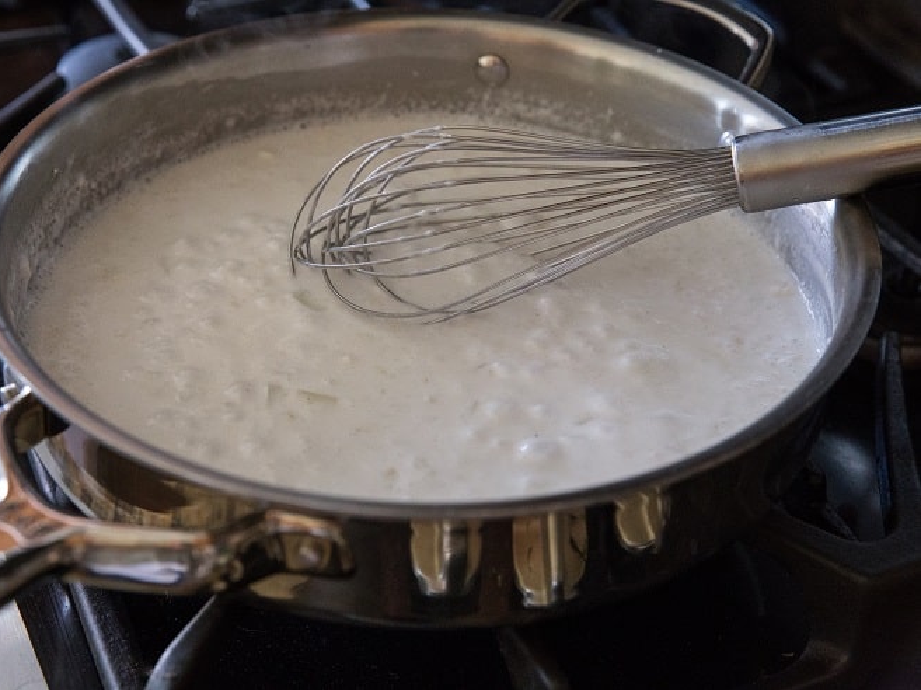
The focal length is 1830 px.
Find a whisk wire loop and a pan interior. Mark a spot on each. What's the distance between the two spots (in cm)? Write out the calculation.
Whisk wire loop: at (489, 215), depth: about 58.1 cm
Pan interior: at (279, 119), depth: about 61.4 cm
Offset in the image plane: about 7.7 cm
Depth offset = 61.4 - 58.1 = 3.3 cm
Distance = sqrt(offset in the image plane^2 + depth offset^2) = sqrt(7.7^2 + 3.3^2) = 8.4 cm
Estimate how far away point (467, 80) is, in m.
0.608
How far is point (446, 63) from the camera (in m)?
0.602
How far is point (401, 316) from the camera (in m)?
0.527
